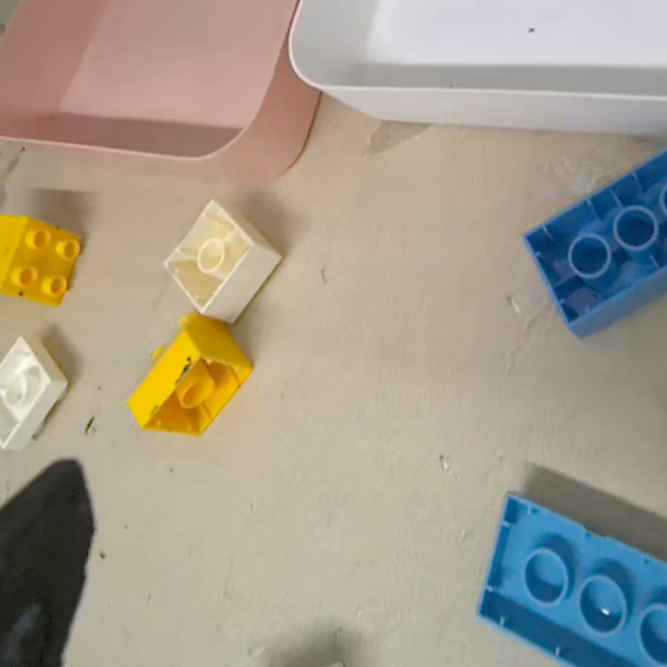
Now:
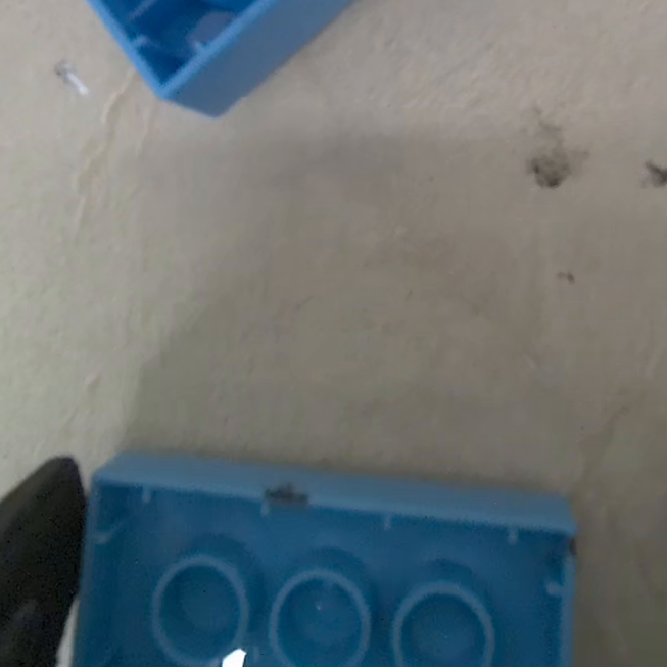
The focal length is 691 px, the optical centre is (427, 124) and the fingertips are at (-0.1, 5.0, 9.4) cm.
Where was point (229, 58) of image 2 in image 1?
[598, 316]
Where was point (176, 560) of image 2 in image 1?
[536, 547]
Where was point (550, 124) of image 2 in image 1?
out of view
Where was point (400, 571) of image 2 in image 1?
[647, 589]
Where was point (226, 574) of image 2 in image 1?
[559, 562]
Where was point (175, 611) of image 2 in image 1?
[532, 570]
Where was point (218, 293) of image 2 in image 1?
[568, 428]
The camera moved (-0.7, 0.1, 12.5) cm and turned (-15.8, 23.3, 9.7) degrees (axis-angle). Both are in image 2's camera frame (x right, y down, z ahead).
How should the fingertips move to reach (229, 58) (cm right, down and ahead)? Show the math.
Same point in image 1: (598, 316)
Lens distortion: small
Without the rotation = (598, 316) rotated by (15.8, -23.3, -9.7) degrees = (324, 111)
Shift in x = 324 - 229 = 95 px
Pixels from centre = 324 - 427 = -103 px
Depth = (focal length * move right - pixels from centre * move ahead) / shift = (691 * (-0.7) - (-103) * 12.5) / 95 = (-483.7 - (-1287.5)) / 95 = 803.8 / 95 = 8.5 cm
Right of the camera = (x - centre x) * depth / focal length = (229 - 427) * 8.5 / 691 = -2.4 cm
Down from the camera = (y - centre y) * depth / focal length = (58 - 124) * 8.5 / 691 = -0.8 cm
Offset = (right, down, depth) - fingertips = (-2.4, -0.8, 8.5) - (-0.1, 5.0, 9.4) = (-2.3, -5.8, -0.9) cm
Is that point where the fingertips would close? no
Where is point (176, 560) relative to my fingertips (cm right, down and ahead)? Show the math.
Same point in image 1: (536, 547)
Lens distortion: small, but non-square pixels can throw off triangulation
Estimated depth: about 9.3 cm
Right of the camera: about -3.4 cm
Down from the camera: about 5.5 cm
Offset = (right, down, depth) - fingertips = (-3.4, 5.5, 9.3) - (-0.1, 5.0, 9.4) = (-3.3, 0.5, -0.1) cm
Is that point where the fingertips would close? maybe
